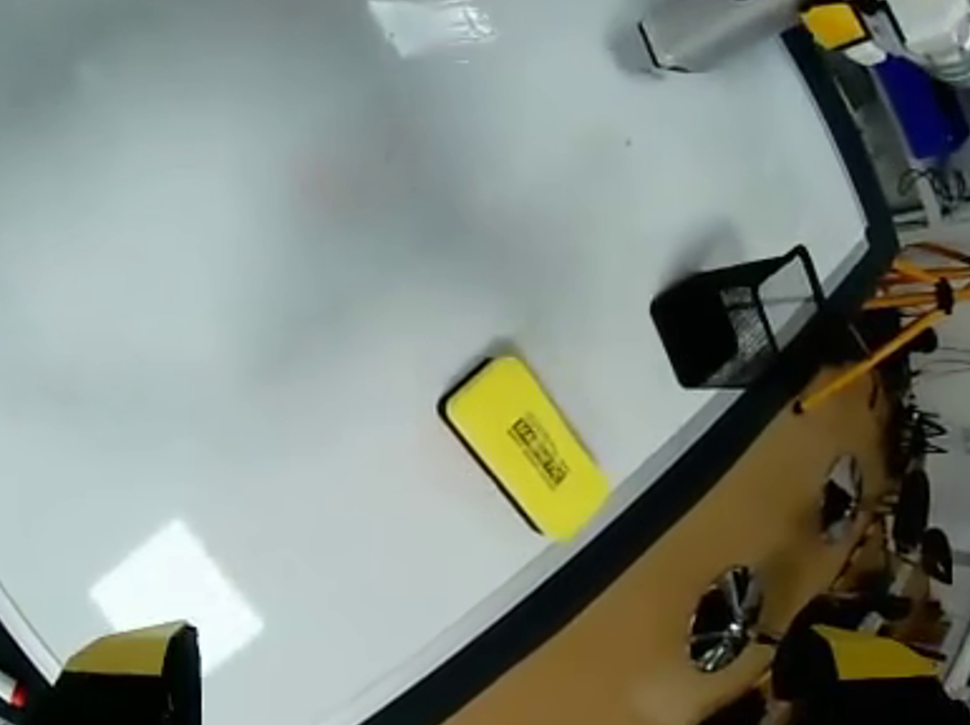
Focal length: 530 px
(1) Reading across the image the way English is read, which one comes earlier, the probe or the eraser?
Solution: The eraser.
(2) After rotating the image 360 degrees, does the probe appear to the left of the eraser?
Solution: No.
